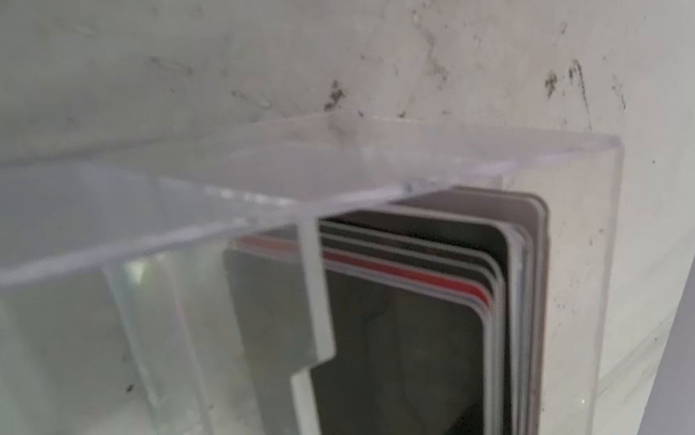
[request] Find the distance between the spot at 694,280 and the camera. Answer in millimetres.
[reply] ~375 mm
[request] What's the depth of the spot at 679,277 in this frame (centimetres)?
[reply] ~31.1 cm
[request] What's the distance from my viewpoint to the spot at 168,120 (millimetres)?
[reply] ~106 mm
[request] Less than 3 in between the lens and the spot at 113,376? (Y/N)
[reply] N
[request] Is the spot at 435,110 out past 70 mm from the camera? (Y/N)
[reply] Y
